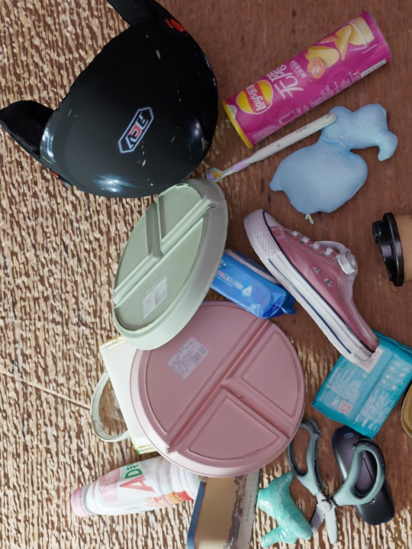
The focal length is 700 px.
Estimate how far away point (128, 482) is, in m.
0.918
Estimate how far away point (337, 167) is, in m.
0.866
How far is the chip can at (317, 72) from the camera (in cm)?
88.5
